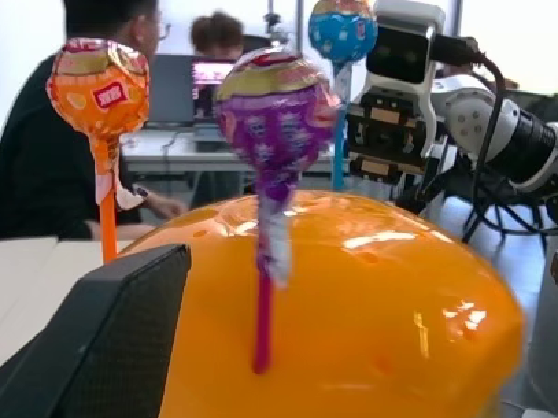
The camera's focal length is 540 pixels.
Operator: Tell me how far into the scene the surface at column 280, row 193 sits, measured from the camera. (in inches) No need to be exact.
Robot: 5 inches
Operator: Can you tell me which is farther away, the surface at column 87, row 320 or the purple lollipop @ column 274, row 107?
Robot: The purple lollipop @ column 274, row 107
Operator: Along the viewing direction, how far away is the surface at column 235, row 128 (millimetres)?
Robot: 124 millimetres
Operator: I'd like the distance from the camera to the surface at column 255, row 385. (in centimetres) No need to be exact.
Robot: 14 centimetres
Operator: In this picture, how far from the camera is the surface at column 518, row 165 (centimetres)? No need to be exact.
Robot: 41 centimetres
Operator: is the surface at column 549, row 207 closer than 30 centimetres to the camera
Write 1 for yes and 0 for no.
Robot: 0
